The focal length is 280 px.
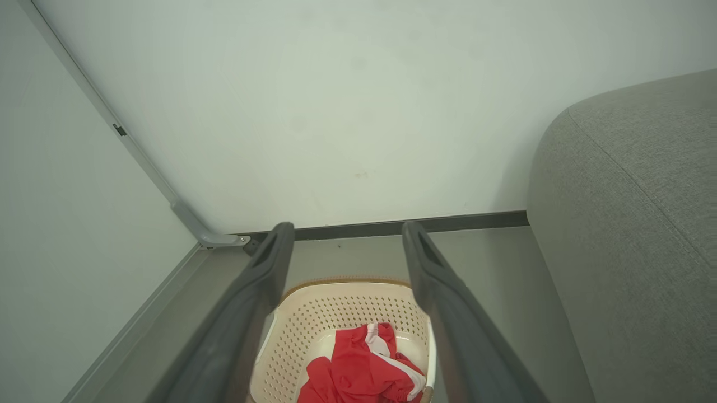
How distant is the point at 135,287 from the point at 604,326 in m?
1.011

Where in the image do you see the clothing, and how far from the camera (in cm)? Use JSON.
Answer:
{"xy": [359, 369], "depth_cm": 47.2}

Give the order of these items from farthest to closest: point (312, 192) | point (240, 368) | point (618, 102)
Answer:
point (312, 192), point (618, 102), point (240, 368)

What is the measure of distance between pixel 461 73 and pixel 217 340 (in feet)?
1.861

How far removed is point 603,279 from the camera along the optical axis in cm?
28.2

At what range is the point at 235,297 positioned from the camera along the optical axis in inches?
3.00

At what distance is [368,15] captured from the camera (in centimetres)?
46.4

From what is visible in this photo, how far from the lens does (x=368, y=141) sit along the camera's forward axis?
62.1cm

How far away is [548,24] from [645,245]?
386 mm

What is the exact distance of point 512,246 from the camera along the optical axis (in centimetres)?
63.8

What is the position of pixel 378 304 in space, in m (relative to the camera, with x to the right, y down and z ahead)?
(0.037, 0.158, 0.535)

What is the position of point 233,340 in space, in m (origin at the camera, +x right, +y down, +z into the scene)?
(-0.030, 0.028, 0.065)

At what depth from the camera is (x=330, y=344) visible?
22.91 inches

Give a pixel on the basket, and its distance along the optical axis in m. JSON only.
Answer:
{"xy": [347, 305], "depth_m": 0.556}

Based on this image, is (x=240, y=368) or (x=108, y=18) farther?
(x=108, y=18)

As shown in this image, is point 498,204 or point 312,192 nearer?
point 498,204

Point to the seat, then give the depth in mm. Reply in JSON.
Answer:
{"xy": [633, 212], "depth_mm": 252}

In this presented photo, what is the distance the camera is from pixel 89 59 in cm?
62.8

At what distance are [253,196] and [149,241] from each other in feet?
1.094

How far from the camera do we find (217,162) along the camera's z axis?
76.2cm
